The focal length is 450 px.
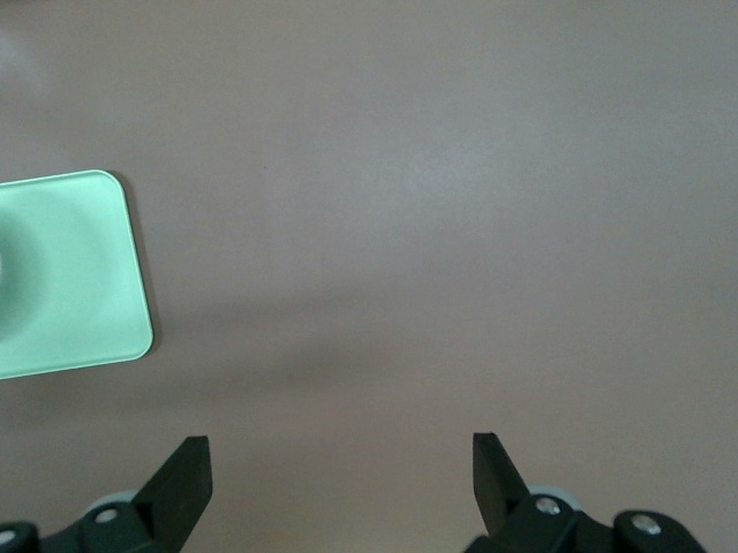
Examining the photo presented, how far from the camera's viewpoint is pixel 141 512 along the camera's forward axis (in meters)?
0.11

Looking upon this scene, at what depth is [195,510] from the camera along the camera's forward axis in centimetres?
13.6

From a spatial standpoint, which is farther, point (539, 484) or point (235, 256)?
point (539, 484)

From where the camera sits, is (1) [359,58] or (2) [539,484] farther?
(2) [539,484]

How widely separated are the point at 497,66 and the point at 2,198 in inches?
27.33

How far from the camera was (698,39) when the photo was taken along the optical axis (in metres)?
0.59

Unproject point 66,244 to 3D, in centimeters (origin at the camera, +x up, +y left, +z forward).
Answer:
(4.6, 42.3, 61.2)

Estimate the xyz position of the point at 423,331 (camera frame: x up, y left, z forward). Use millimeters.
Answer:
(-75, -73, 633)

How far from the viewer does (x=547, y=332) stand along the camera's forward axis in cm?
63.4

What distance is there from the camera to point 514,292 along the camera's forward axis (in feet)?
2.06

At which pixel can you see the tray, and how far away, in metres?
(69, 271), 0.616 metres

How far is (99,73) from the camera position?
0.59 meters

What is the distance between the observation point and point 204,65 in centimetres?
59.0

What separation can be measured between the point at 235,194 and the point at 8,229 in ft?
1.04

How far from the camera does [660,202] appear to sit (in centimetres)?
61.4

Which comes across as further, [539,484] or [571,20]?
[539,484]

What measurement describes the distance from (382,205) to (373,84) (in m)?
0.16

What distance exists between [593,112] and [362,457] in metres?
0.58
